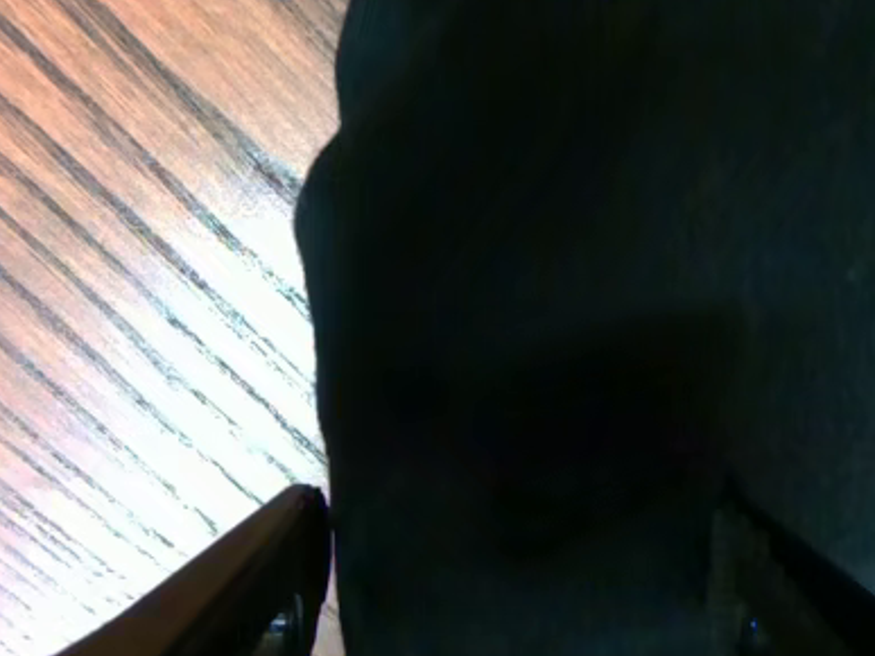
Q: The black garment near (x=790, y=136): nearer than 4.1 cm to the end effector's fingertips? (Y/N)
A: N.
